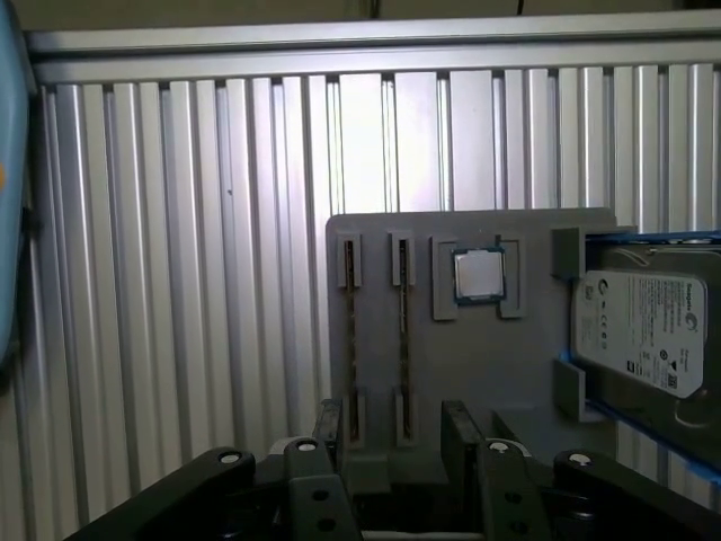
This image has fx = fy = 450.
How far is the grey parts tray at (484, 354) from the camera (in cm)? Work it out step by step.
Real span ≈ 17.1 cm
Opposite edges: (330, 335), (568, 328)
Span in the image = √((568 - 330)² + (335 - 328)²) = 238 px
Depth = focal length · real span / span in the image = 450 · 17.1 / 238 = 32.3 cm
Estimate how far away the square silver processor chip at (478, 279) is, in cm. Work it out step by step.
Real span ≈ 3.6 cm
Opposite edges: (477, 249), (480, 301)
Span in the image = √((480 - 477)² + (301 - 249)²) = 52 px
Depth = focal length · real span / span in the image = 450 · 3.6 / 52 = 31.2 cm
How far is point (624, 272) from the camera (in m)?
0.253
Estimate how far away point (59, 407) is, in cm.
32.7
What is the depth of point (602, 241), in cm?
27.5
